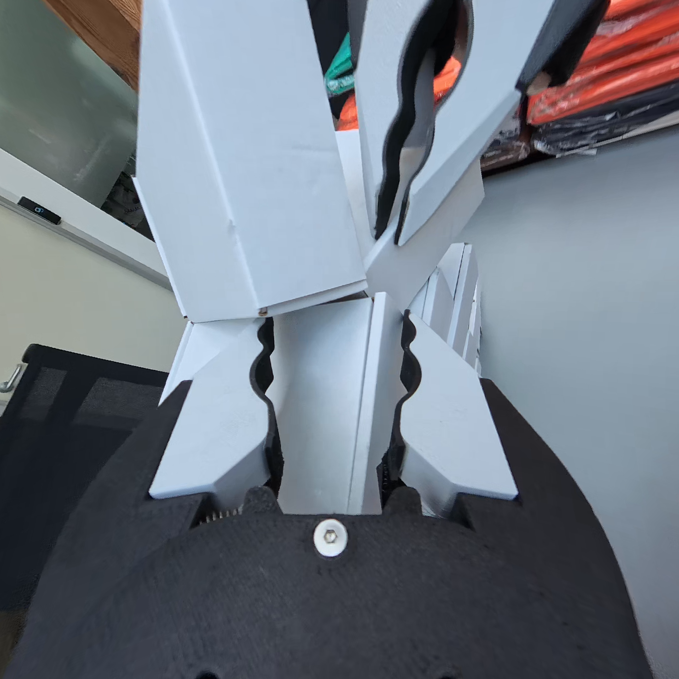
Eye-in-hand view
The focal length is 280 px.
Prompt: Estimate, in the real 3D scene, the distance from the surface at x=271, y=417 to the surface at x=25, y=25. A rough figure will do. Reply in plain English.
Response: Just about 260 centimeters.

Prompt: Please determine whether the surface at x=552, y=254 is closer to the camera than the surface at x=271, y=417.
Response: No

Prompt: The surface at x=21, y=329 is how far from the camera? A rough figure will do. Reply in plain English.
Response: Depth: 145 centimeters.

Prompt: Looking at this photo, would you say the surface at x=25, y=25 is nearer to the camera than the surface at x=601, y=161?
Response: No

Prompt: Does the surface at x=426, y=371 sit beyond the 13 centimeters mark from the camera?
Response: No

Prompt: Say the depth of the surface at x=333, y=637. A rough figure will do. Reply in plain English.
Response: The depth is 4 centimeters.

